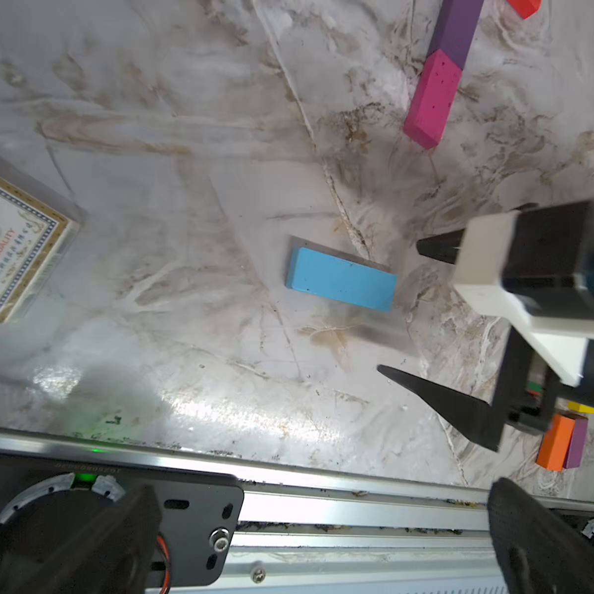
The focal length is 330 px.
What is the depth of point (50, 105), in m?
0.177
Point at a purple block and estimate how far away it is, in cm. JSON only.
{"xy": [456, 25], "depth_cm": 26.6}
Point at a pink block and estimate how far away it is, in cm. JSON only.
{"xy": [436, 89], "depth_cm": 26.3}
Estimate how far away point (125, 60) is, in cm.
18.9
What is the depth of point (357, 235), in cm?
26.3
